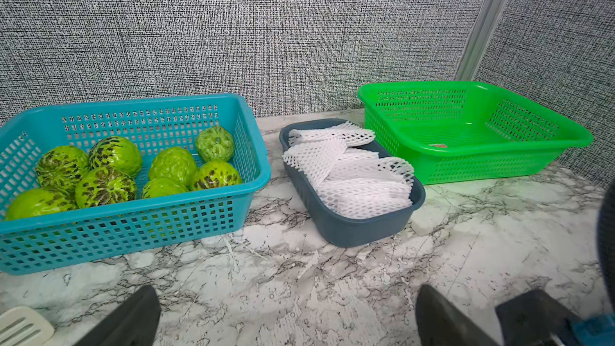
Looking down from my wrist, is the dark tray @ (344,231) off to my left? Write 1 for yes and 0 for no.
0
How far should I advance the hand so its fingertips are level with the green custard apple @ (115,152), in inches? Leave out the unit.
11.3
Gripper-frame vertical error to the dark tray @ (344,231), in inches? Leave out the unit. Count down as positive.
5.8
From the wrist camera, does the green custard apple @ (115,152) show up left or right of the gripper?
left
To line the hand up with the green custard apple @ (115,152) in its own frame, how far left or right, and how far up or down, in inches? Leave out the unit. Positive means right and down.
[-9.9, 3.8]
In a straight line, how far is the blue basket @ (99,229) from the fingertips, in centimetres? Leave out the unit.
27.4
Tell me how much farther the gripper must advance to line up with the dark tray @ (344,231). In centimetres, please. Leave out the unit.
18.9
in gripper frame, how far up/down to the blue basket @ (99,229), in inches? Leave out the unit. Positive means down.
4.4
